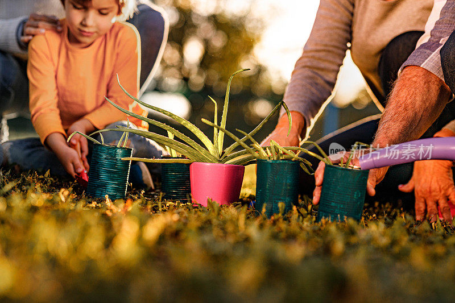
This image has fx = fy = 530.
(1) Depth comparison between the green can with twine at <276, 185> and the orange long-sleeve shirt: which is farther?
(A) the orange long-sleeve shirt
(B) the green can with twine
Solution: A
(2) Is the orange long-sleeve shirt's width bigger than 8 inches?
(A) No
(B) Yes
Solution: B
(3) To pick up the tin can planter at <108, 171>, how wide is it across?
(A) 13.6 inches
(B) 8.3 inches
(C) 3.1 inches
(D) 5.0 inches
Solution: C
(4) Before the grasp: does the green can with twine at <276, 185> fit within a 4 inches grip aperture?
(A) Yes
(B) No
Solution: A
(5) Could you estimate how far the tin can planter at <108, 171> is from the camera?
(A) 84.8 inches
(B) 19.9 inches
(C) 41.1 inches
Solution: C
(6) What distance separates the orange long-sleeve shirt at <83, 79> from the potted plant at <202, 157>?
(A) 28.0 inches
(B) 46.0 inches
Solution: A
